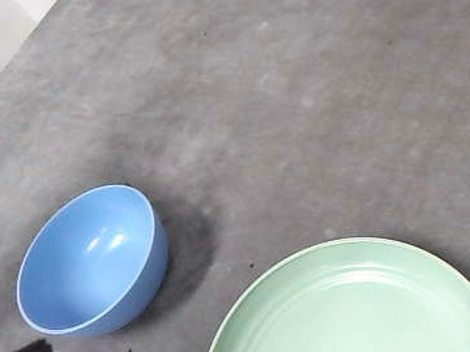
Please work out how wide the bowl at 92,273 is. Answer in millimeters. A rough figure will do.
Around 132 millimetres across.
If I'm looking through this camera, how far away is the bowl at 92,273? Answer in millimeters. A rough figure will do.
Roughly 530 millimetres from the viewpoint.
